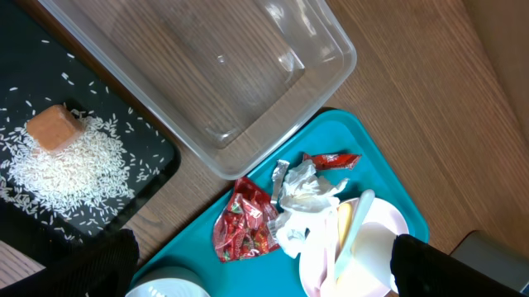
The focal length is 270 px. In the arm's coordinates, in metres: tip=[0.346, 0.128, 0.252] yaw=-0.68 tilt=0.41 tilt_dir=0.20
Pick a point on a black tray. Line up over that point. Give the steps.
Black tray: pixel (35, 60)
Spot straight below the gripper: (216, 159)
Error right in the image ≈ -0.178 m
Error up in the image ≈ 0.096 m
Image right, in the arm's axes = (cos(yaw), sin(yaw)) = (cos(-0.68), sin(-0.68)) = (0.778, -0.629)
Image up, in the arm's axes = (-sin(yaw), cos(yaw)) = (0.629, 0.778)
Move = error right * image right + error up * image up = -0.178 * (0.778, -0.629) + 0.096 * (0.629, 0.778) = (-0.078, 0.187) m
New position = tip + move = (0.346, 0.128) + (-0.078, 0.187) = (0.268, 0.315) m
Length of the move = sqrt((-0.078)^2 + 0.187^2) = 0.203 m
Lined up before moving (within 0.02 m)? 0.203 >= 0.02, so no
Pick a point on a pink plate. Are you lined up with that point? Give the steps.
Pink plate: pixel (362, 285)
Spot straight below the gripper: (216, 159)
Error right in the image ≈ 0.234 m
Error up in the image ≈ -0.225 m
Image right, in the arm's axes = (cos(yaw), sin(yaw)) = (cos(-0.68), sin(-0.68)) = (0.778, -0.629)
Image up, in the arm's axes = (-sin(yaw), cos(yaw)) = (0.629, 0.778)
Move = error right * image right + error up * image up = 0.234 * (0.778, -0.629) + (-0.225) * (0.629, 0.778) = (0.041, -0.322) m
New position = tip + move = (0.346, 0.128) + (0.041, -0.322) = (0.387, -0.194) m
Length of the move = sqrt(0.041^2 + (-0.322)^2) = 0.325 m
Lined up (within 0.02 m)? 0.325 >= 0.02, so no
